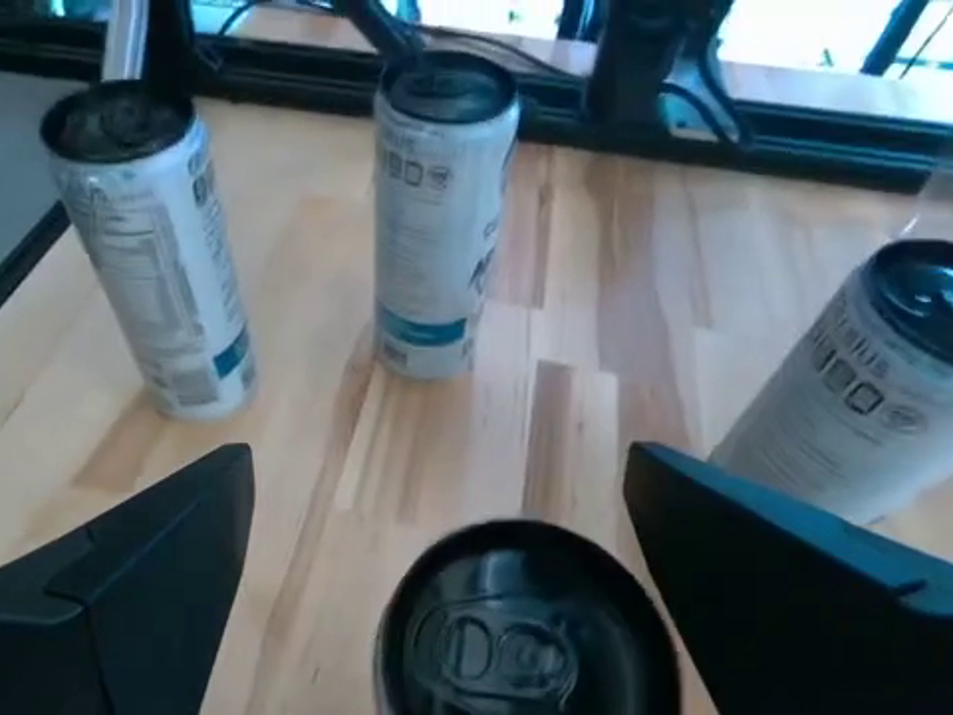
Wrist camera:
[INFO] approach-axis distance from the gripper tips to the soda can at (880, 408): 68 mm
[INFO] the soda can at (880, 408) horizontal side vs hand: right
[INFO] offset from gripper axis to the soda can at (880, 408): 129 mm to the right; 21 mm down
